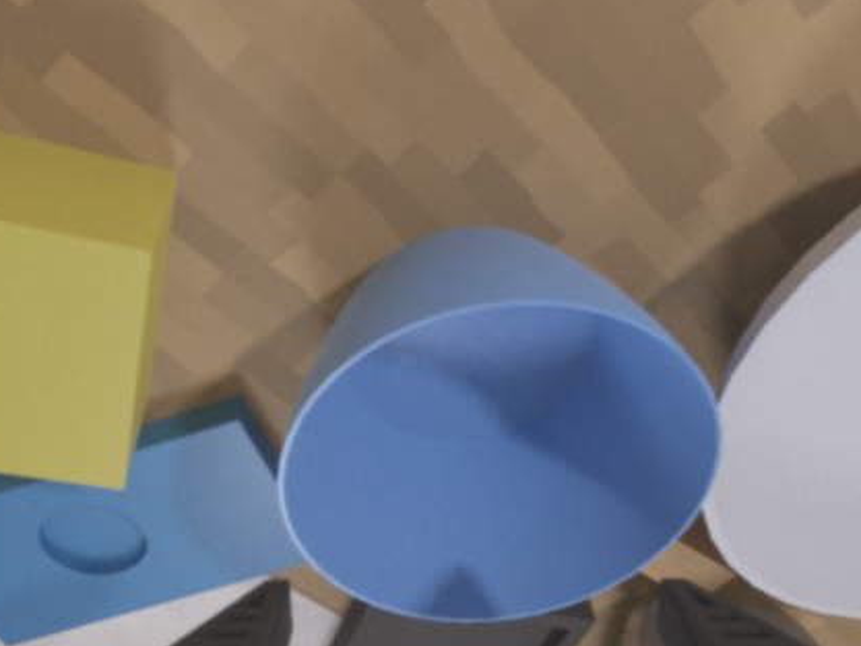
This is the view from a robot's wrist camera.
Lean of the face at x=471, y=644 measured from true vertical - 90 degrees
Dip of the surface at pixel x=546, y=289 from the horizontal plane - 83 degrees
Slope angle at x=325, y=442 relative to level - 74 degrees
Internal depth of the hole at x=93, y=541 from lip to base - 0.5 centimetres
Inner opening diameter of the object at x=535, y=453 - 10.0 centimetres
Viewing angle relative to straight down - 35 degrees
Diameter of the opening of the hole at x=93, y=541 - 3.3 centimetres
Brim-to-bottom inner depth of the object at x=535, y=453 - 5.6 centimetres
